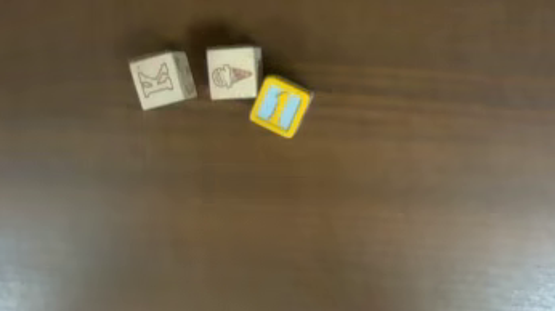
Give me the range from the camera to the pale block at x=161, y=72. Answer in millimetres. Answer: I'd estimate 330 millimetres.
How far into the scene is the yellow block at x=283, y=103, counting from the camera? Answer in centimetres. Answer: Estimated at 32.6 centimetres.
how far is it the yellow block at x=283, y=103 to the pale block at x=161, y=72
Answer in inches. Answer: Looks like 3.1 inches.
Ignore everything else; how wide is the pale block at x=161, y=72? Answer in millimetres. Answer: Maybe 37 millimetres.
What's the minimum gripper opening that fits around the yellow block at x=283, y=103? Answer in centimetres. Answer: Best guess: 3.0 centimetres.
